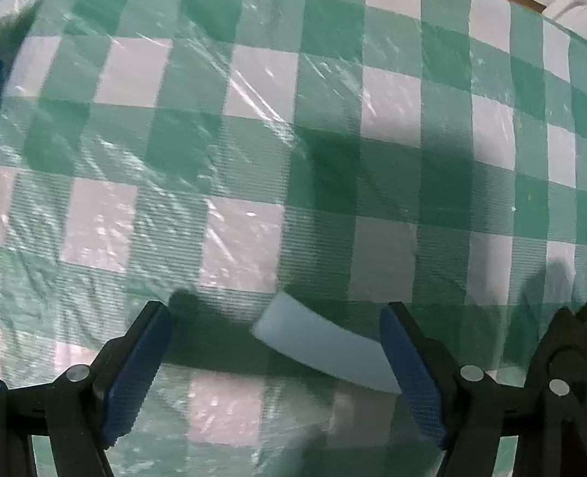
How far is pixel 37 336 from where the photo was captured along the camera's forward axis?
106mm

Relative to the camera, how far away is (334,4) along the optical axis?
0.420ft

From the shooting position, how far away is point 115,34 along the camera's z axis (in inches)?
4.58

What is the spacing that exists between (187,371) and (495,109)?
19.1cm

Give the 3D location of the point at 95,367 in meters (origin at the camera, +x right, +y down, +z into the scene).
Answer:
(-0.050, 0.035, 0.071)

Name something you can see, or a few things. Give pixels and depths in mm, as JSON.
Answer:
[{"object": "white foam strip", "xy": [324, 347], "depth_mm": 121}, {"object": "green checked tablecloth", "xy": [221, 121], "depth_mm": 127}]

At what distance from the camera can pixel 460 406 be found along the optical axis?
6.6 cm

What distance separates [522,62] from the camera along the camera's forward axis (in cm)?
13.9

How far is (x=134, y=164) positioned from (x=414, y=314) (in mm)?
133

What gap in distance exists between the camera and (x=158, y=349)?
3.98 inches

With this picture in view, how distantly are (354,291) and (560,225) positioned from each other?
134 millimetres

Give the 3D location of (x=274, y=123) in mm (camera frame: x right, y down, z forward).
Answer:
(-8, -47, 130)

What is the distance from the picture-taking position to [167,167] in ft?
0.404

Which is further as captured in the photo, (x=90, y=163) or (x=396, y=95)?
(x=396, y=95)

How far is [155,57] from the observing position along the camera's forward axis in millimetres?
121

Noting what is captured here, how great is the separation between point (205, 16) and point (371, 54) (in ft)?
0.258
